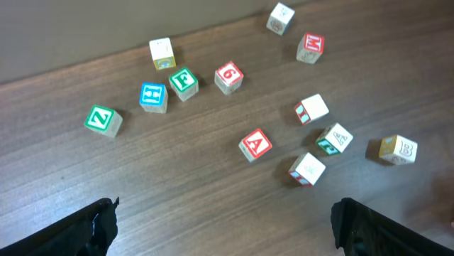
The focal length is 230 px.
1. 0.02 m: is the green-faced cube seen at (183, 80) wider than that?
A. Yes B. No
A. Yes
